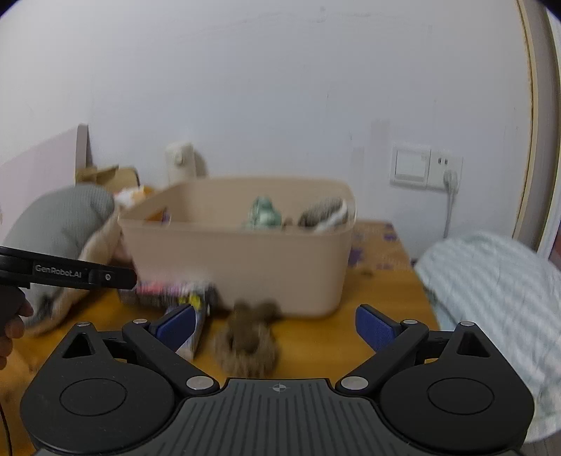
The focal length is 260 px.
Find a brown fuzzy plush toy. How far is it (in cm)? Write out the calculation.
Position in the image: (249, 340)
Edges: (211, 339), (275, 339)
Apparent size = 275 - 211 = 64 px
Physical size ≈ 6.5 cm
Depth = focal length · physical size / apparent size = 260 · 6.5 / 64 = 26.4 cm
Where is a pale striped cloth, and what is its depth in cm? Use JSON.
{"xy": [491, 281], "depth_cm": 29.8}
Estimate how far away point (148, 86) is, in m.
0.484
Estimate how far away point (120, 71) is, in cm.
46.5
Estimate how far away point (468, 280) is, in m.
0.322
